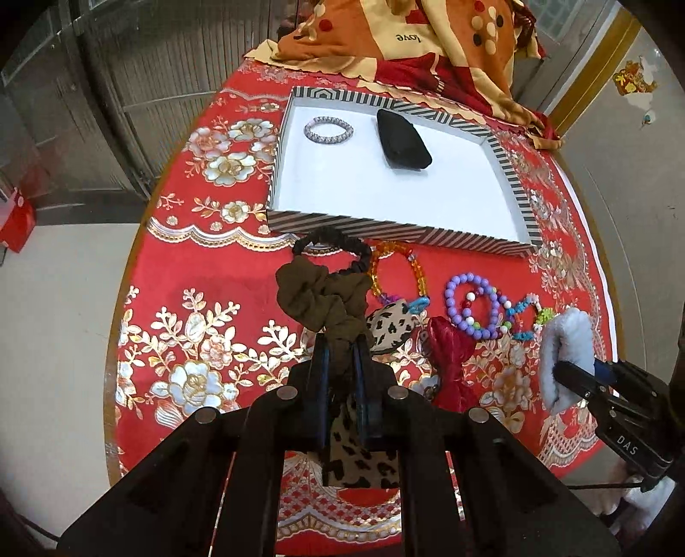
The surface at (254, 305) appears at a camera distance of 22.1 centimeters.
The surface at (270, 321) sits 21.9 centimeters from the camera.
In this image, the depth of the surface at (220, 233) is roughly 23.9 centimeters.
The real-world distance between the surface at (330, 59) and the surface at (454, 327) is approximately 50.9 centimeters.
